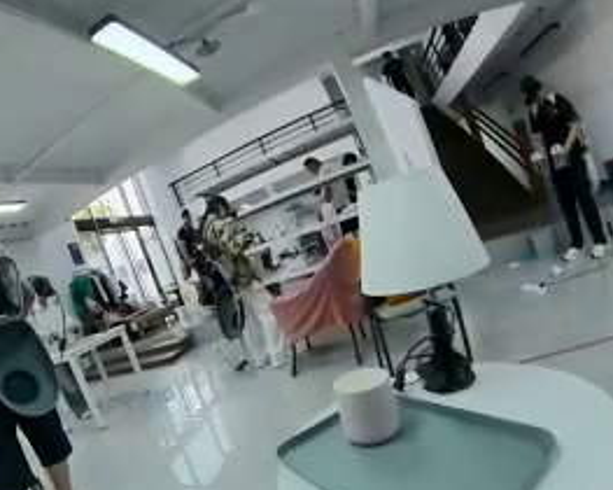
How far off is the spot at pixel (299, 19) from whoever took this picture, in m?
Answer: 3.31
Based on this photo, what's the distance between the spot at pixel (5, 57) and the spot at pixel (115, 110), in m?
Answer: 1.43
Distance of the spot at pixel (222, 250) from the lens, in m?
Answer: 2.78
